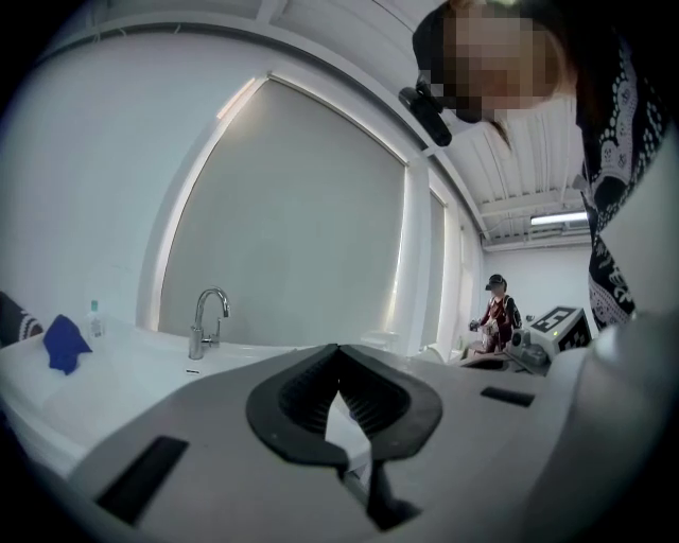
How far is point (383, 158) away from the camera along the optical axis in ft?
4.527

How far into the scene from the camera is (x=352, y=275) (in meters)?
1.104

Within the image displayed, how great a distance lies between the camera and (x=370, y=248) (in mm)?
1214

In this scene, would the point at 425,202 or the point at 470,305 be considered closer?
the point at 425,202

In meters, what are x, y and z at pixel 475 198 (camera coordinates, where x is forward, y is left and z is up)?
(2.270, -2.533, 1.284)

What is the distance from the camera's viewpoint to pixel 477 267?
8.865ft

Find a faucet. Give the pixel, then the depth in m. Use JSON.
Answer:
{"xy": [195, 343], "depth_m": 0.393}

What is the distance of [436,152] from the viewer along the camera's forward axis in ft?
4.759

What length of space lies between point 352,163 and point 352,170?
6.3cm

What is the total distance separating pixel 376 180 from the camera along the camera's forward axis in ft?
4.220

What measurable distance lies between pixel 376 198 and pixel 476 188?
227.2 cm

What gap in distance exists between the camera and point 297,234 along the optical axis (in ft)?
2.893

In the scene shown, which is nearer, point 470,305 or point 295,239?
point 295,239

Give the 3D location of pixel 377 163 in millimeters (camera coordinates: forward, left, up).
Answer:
(1314, -366, 975)

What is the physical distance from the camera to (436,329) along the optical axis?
1879 millimetres

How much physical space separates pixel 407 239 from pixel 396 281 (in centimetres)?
42.7

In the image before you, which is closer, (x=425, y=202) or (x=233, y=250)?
(x=233, y=250)

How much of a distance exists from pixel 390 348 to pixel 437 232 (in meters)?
2.152
